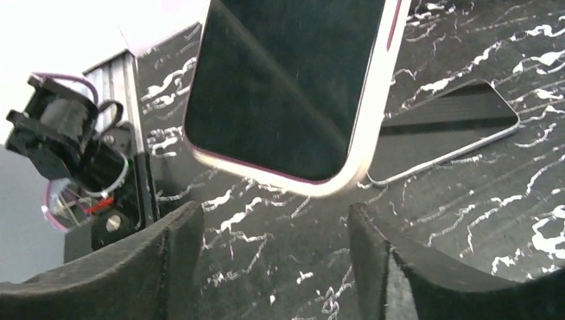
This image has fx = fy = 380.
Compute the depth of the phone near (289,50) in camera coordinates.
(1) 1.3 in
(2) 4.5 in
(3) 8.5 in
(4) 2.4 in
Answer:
(2)
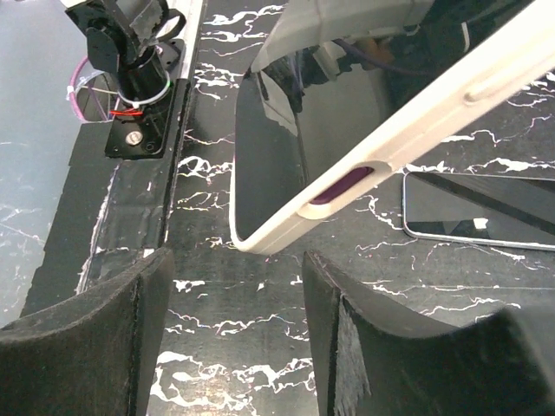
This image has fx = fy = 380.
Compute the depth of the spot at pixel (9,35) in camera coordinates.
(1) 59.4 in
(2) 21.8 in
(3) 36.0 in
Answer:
(2)
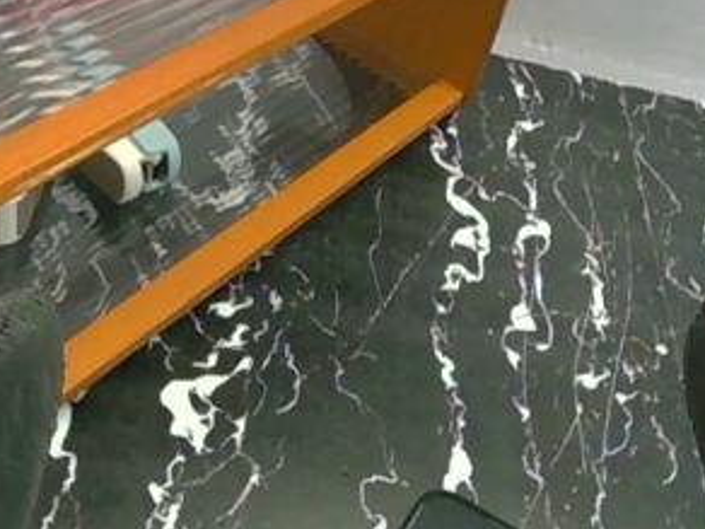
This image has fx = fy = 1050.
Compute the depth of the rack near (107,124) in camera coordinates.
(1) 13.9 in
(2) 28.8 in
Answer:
(1)
